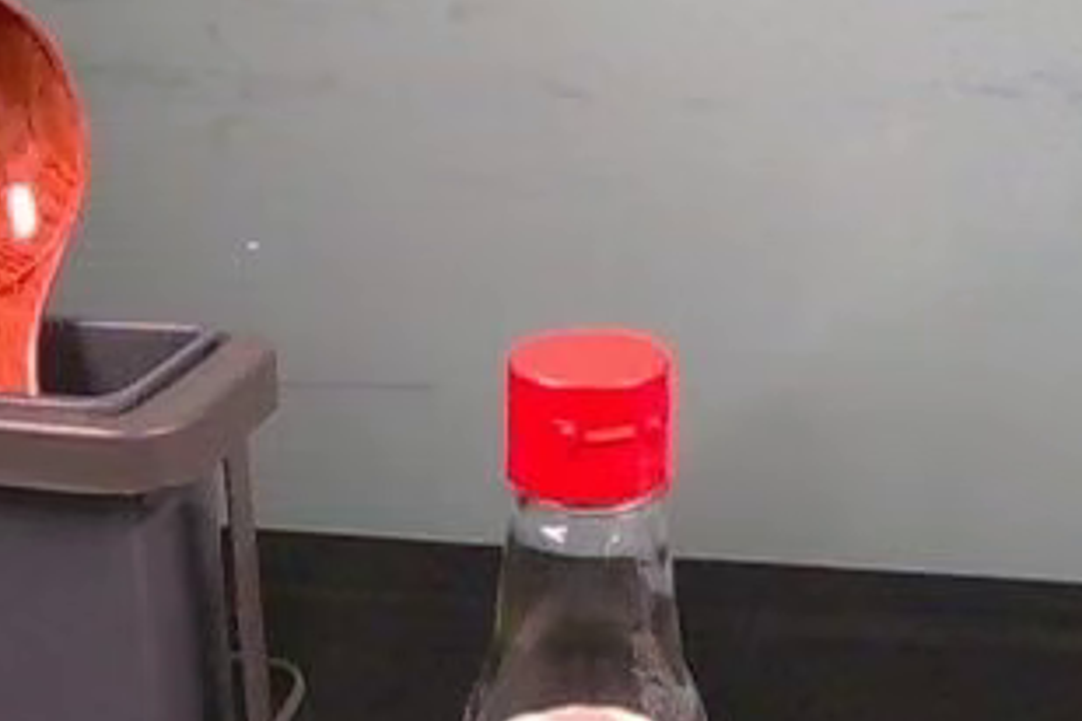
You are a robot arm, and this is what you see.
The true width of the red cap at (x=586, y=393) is 3 cm.
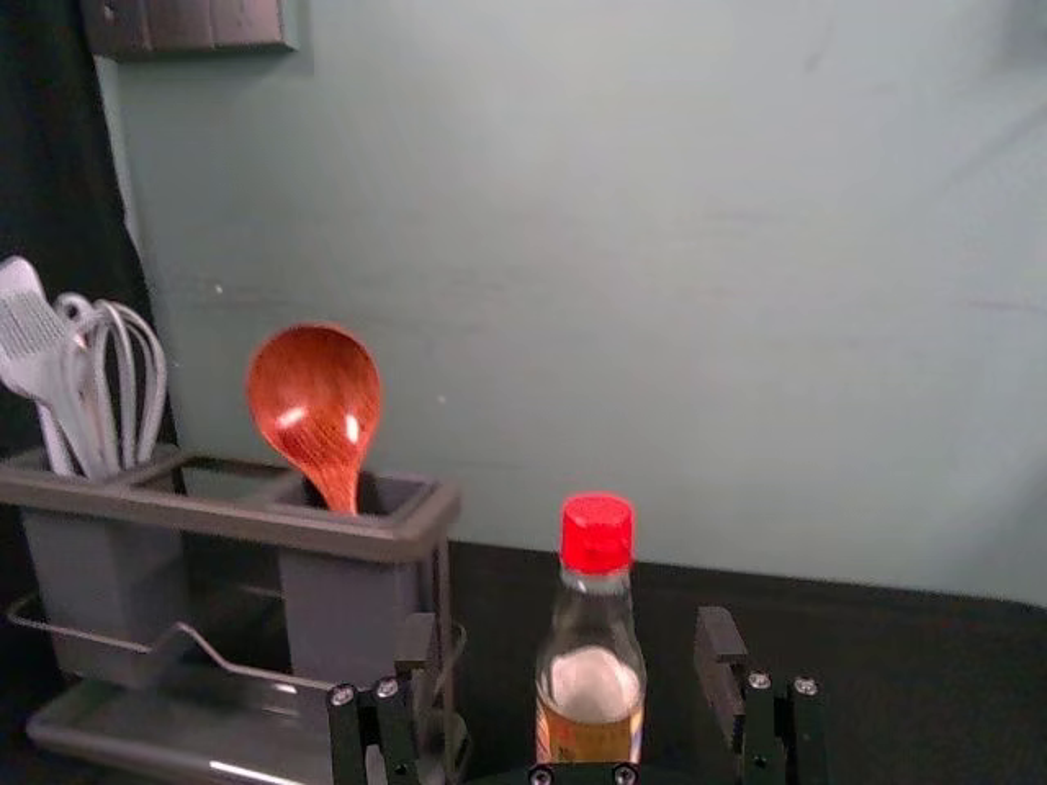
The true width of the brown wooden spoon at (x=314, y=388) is 6 cm.
